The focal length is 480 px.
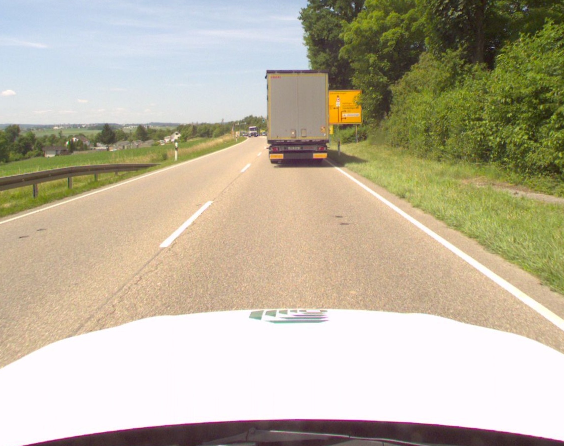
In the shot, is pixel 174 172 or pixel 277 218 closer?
pixel 277 218

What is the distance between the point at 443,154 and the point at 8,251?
15413mm

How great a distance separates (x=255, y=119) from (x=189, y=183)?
16.6 ft

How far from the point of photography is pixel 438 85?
68.6ft

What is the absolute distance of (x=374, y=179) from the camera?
14333 millimetres

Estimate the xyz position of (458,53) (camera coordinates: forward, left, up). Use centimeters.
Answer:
(1948, -750, 703)

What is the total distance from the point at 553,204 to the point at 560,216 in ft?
4.98

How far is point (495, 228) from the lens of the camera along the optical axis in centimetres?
685

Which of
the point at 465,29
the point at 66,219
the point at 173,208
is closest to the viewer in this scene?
the point at 66,219

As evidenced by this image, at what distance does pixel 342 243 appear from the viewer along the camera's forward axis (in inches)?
262

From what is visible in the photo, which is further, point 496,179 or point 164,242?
point 496,179

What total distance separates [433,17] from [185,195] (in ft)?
49.7

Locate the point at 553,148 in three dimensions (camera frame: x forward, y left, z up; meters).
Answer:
(10.96, -6.23, 1.69)

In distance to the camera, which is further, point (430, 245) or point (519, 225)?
point (519, 225)

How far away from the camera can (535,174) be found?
1175 cm

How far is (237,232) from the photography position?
746 cm

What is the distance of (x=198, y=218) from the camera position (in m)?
8.70

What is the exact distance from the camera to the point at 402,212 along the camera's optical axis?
29.7 ft

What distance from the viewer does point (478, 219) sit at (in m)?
7.40

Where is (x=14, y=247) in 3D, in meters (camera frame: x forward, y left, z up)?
(7.09, 3.83, -0.31)

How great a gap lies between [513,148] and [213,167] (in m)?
13.0

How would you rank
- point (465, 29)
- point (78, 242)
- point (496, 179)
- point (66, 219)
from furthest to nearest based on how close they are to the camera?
point (465, 29) → point (496, 179) → point (66, 219) → point (78, 242)

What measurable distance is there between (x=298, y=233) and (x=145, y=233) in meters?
2.33
